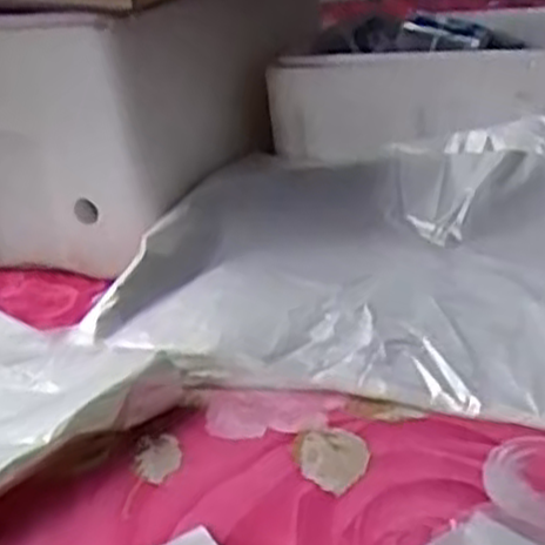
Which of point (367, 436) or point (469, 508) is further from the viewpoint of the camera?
point (367, 436)

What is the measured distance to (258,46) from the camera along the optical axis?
826 mm

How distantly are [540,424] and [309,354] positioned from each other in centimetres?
16.2

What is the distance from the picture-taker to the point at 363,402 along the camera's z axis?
1.980 feet

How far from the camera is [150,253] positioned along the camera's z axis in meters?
0.731

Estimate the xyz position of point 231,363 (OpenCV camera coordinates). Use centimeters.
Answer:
(-2.8, 6.3, 64.1)

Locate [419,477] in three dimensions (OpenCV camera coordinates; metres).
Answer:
(0.086, 0.119, 0.534)

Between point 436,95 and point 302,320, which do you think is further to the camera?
point 436,95

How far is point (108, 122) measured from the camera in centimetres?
75.8

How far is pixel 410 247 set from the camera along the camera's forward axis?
0.740 m

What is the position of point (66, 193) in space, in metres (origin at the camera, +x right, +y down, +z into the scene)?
(-0.172, -0.066, 0.787)

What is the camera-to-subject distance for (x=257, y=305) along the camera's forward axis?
691 millimetres

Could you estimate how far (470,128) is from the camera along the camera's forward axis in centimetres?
80.5

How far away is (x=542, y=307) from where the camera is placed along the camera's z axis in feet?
2.055

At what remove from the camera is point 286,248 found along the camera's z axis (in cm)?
73.3

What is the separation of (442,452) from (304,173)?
33.4 centimetres

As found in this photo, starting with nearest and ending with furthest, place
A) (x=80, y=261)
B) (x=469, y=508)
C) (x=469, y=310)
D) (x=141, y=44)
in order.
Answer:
(x=469, y=508)
(x=469, y=310)
(x=141, y=44)
(x=80, y=261)

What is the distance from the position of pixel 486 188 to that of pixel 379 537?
0.362m

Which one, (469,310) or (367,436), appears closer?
(367,436)

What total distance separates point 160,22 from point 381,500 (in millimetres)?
414

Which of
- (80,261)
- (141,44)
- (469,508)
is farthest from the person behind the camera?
(80,261)

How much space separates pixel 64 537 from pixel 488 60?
20.07 inches

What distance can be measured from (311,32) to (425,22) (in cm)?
11.6
